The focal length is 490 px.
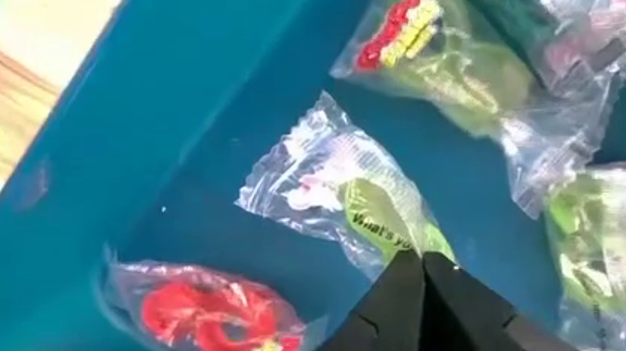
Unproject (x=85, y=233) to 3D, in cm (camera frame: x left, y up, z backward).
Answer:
(6.4, -1.7, -14.6)

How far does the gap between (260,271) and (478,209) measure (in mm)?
73

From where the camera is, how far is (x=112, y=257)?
169 millimetres

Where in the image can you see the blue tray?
[117,144]

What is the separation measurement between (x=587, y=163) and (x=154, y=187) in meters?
0.127

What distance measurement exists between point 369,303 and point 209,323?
3.78 inches

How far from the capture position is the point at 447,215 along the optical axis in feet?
0.468

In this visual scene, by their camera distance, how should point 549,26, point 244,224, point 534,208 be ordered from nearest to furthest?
1. point 549,26
2. point 534,208
3. point 244,224

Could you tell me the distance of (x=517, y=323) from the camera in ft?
0.220

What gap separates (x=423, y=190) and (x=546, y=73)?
4.7 cm

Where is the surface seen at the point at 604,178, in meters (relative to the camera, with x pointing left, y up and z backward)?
(-0.076, -0.001, -0.118)

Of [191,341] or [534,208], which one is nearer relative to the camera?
[534,208]

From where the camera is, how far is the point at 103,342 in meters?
0.166

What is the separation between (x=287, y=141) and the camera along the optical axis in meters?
0.145

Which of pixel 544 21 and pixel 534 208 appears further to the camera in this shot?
pixel 534 208

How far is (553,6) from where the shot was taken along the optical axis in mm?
104

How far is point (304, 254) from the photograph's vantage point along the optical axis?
157mm

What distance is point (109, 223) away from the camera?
6.08 inches
